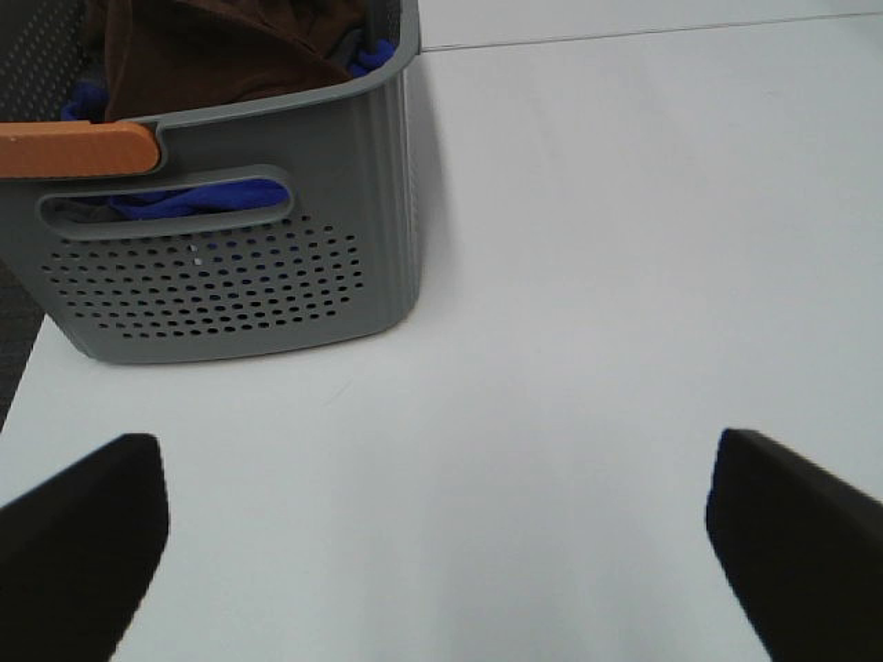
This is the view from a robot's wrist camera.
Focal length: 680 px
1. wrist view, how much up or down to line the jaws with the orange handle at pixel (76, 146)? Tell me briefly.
Estimate: 29 millimeters up.
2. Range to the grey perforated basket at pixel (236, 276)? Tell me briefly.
I'd say 384 millimeters.
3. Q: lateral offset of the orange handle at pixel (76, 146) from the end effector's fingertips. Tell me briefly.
Roughly 154 millimeters to the left.
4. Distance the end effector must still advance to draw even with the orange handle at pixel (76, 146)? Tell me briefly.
I'd say 203 millimeters.
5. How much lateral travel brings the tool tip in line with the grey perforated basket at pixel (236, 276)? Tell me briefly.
Best guess: 110 millimeters to the left.
